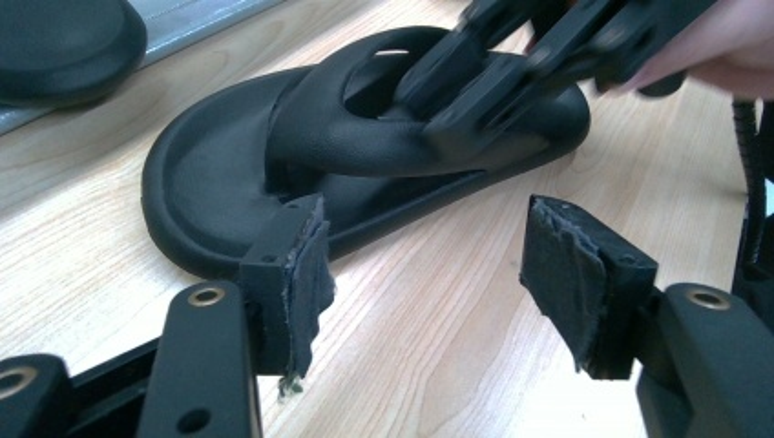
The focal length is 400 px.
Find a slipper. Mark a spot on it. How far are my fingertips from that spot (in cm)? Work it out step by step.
Where the fingertips would meet: pixel (422, 226), depth: about 11.2 cm
Slipper: pixel (302, 132), depth: about 16.7 cm
Ahead = object depth - fingertip depth = 16.7 - 11.2 = 5.5 cm
Right of the fingertips: about -4.6 cm
Down from the fingertips: about -3.9 cm
Distance = sqrt(ahead^2 + right^2 + down^2) = sqrt(5.5^2 + (-4.6)^2 + (-3.9)^2) = 8.2 cm
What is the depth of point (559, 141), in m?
0.239
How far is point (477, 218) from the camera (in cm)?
23.5
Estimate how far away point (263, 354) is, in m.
0.077
